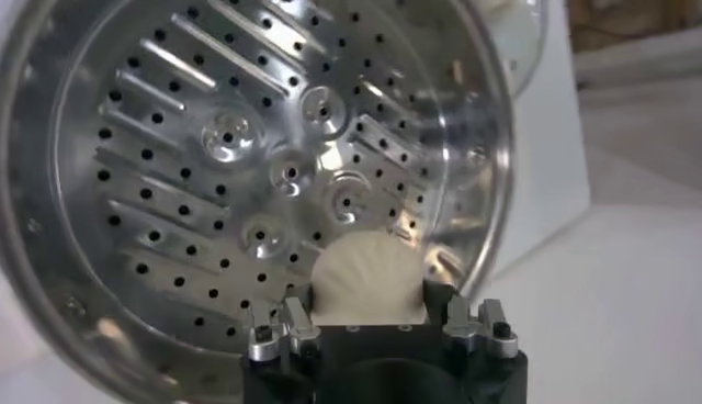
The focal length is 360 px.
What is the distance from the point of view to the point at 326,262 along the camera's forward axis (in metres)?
0.22

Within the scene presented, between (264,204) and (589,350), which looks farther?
(589,350)

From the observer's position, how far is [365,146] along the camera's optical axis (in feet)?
0.96

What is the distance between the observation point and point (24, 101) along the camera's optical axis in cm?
16.3

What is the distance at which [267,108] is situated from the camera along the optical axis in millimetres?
252

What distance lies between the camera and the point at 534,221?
0.58m

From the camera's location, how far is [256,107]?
9.80 inches

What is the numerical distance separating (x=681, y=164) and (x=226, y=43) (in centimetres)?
86.4

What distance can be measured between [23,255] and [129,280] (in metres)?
0.08

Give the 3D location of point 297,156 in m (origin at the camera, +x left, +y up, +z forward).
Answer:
(0.042, 0.037, 0.269)

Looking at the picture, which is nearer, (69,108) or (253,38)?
(69,108)

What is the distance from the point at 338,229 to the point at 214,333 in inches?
4.64

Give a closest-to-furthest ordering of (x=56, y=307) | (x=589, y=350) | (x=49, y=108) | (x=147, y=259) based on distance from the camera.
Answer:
(x=56, y=307)
(x=49, y=108)
(x=147, y=259)
(x=589, y=350)

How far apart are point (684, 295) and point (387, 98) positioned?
0.44m

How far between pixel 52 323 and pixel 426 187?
0.26 metres

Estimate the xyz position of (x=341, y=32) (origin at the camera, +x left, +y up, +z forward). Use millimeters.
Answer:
(10, 129, 269)

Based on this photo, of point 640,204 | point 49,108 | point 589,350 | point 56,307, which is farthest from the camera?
point 640,204

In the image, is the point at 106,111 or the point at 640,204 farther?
the point at 640,204

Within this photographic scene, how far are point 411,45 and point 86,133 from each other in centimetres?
23.3

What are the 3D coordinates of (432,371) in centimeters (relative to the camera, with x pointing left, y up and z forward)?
(-2.8, -6.0, 13.1)

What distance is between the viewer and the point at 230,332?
0.27 metres

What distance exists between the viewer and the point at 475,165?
11.58 inches

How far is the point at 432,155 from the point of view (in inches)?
12.48
